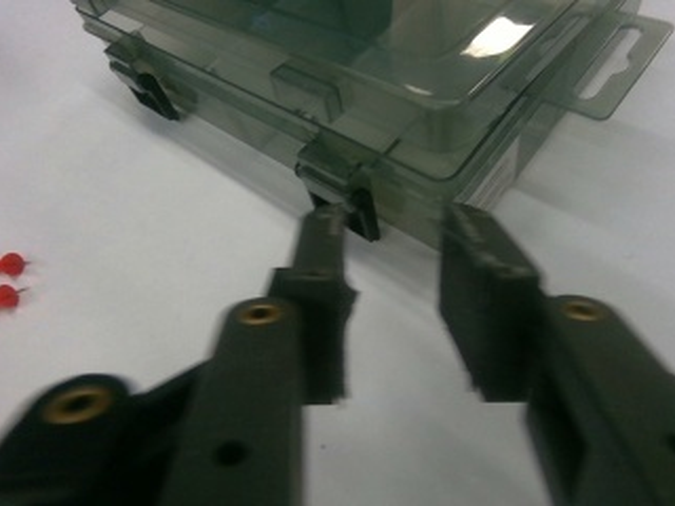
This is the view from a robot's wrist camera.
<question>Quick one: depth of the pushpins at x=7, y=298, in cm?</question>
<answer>around 18.0 centimeters</answer>
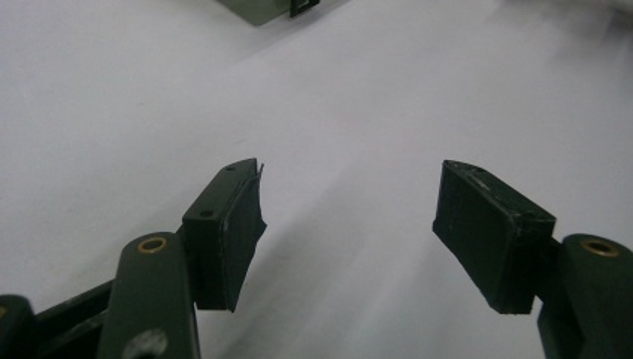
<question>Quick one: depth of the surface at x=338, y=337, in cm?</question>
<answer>around 11.8 centimeters</answer>
